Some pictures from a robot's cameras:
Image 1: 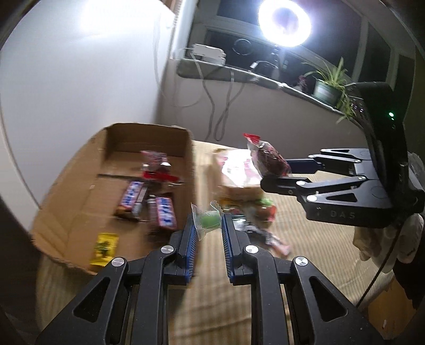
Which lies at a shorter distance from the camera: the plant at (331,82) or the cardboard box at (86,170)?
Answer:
the cardboard box
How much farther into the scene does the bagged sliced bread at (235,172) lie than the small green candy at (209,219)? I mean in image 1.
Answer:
147 millimeters
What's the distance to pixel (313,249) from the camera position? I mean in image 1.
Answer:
208 millimeters
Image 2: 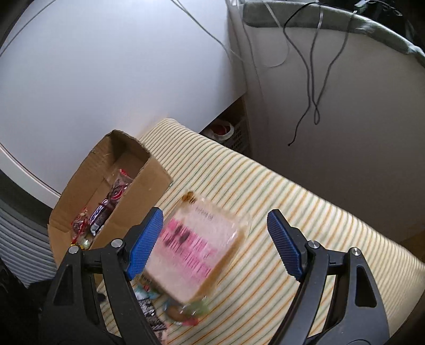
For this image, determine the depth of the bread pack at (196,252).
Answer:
134 millimeters
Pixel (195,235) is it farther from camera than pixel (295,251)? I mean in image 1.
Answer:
no
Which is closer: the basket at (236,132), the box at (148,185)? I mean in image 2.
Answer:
the box
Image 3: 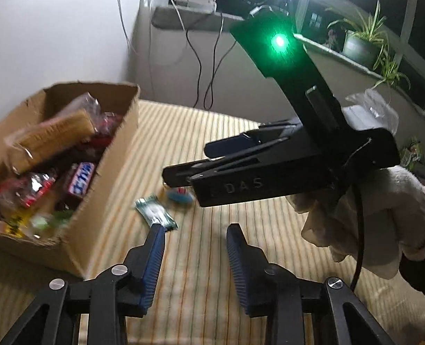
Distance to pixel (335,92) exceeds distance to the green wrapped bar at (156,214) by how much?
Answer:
411 millimeters
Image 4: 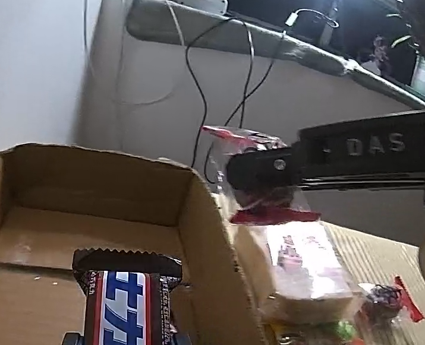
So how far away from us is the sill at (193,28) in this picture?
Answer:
628 millimeters
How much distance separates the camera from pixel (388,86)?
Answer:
696 millimeters
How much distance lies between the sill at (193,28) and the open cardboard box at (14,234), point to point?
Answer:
504 millimeters
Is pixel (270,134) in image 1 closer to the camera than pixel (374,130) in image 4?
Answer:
no
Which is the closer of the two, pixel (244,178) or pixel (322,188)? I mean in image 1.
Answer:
pixel (322,188)
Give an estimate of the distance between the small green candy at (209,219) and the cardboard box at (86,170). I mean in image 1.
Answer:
214 millimeters
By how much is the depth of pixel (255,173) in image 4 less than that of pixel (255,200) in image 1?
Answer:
71 millimeters
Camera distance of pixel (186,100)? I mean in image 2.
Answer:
392 millimeters
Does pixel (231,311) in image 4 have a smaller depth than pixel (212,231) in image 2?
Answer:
no
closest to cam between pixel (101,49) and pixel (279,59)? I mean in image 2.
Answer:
pixel (101,49)
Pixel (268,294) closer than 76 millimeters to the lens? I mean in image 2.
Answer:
no
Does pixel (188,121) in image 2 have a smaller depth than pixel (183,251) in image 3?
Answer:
no
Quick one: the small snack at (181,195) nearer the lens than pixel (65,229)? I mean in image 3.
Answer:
no
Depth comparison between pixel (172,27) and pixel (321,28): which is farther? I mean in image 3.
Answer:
pixel (321,28)
